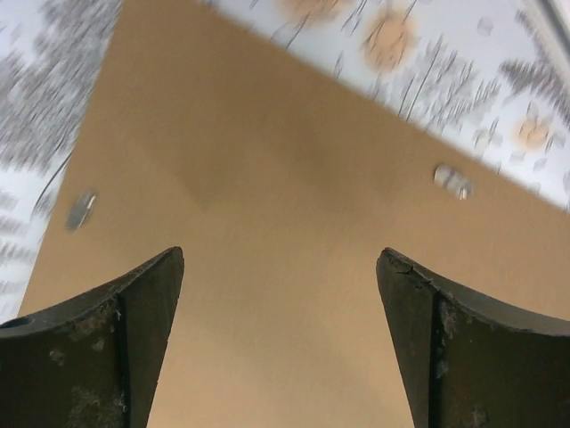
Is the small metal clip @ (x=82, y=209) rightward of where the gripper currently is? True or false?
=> false
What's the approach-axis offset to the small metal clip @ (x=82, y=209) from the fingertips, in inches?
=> 1.8
